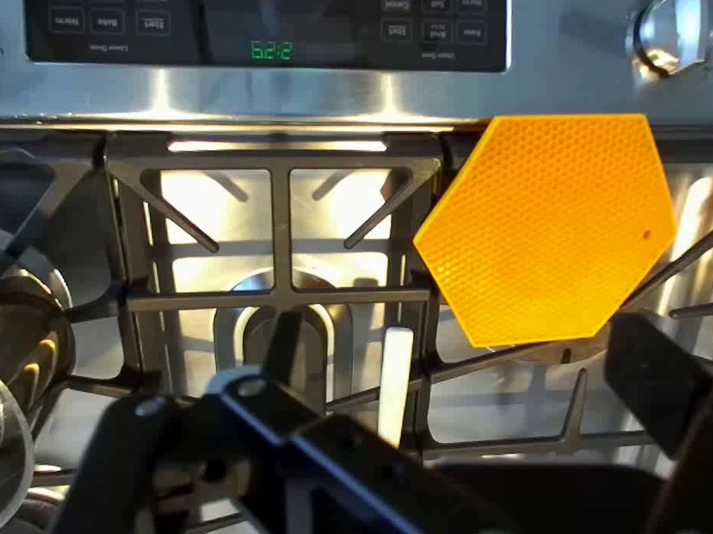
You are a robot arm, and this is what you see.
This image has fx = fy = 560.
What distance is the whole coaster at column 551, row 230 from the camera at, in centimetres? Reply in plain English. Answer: The distance from the camera to the whole coaster at column 551, row 230 is 38.4cm.
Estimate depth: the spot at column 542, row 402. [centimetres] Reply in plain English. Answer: The z-distance from the camera to the spot at column 542, row 402 is 51.2cm.
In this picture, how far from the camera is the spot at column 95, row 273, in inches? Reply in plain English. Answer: Measured from the camera, the spot at column 95, row 273 is 15.5in away.
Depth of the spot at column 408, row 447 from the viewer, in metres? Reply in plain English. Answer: The spot at column 408, row 447 has a depth from the camera of 0.473m.
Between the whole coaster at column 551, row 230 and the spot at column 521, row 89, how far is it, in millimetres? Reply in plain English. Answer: Taking depth into account, the spot at column 521, row 89 and the whole coaster at column 551, row 230 are 95mm apart.
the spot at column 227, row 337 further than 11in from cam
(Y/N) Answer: Y
